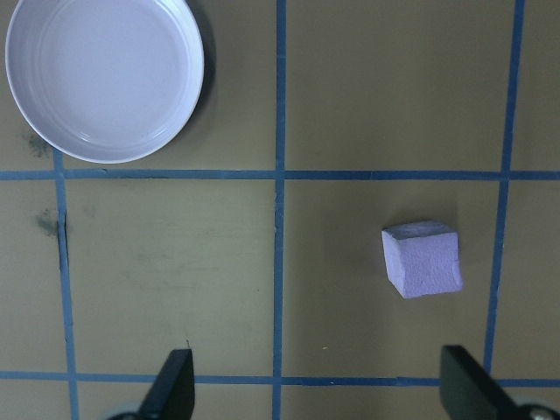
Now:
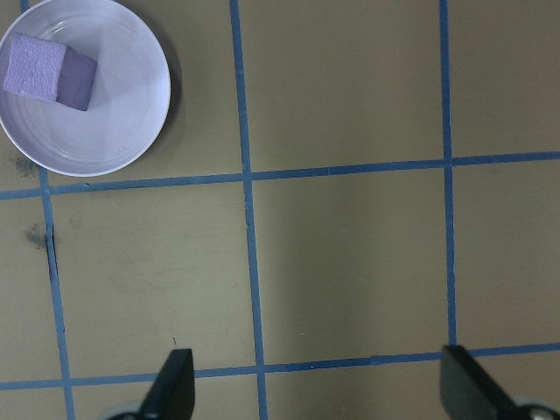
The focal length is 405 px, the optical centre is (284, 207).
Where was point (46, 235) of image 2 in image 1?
[58, 222]
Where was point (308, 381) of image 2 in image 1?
[327, 398]
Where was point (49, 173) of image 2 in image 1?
[64, 156]
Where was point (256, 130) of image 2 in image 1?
[294, 124]
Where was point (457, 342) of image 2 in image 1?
[491, 369]
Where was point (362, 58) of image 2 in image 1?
[421, 51]
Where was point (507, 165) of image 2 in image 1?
out of view
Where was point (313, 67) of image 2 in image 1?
[364, 58]
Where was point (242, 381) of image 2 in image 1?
[257, 391]
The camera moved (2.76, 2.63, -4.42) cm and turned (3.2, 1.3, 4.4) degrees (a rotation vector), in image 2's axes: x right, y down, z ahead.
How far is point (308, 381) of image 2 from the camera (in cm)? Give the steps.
Same point in image 1: (327, 398)
Lens distortion: small
Without the rotation = (327, 398) rotated by (-3.2, -1.3, -4.4) degrees = (335, 422)
Disparity in y = 422 - 381 = 41 px
Pixels from centre = 422 - 207 = 215 px
Depth = (focal length * move down - pixels from centre * move ahead) / disparity = (405 * 2.63 - 215 * (-4.42)) / 41 = (1065.15 - (-950.3)) / 41 = 2015.45 / 41 = 49.2 cm
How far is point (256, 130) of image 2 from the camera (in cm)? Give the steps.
Same point in image 1: (294, 124)
Lens distortion: small
Without the rotation = (294, 124) rotated by (-3.2, -1.3, -4.4) degrees = (279, 147)
Disparity in x = 279 - 256 = 23 px
Pixels from centre = 279 - 284 = -5 px
Depth = (focal length * move right - pixels from centre * move ahead) / disparity = (405 * 2.76 - (-5) * (-4.42)) / 23 = (1117.8 - 22.1) / 23 = 1095.7 / 23 = 47.6 cm
